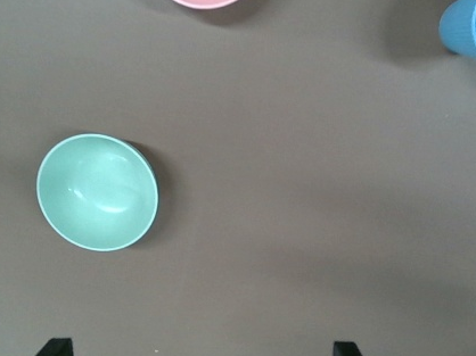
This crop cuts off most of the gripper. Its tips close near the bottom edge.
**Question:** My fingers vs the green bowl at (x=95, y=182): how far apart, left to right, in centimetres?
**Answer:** 16 centimetres left

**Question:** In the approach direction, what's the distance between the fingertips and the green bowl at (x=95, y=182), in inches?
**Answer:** 15 inches

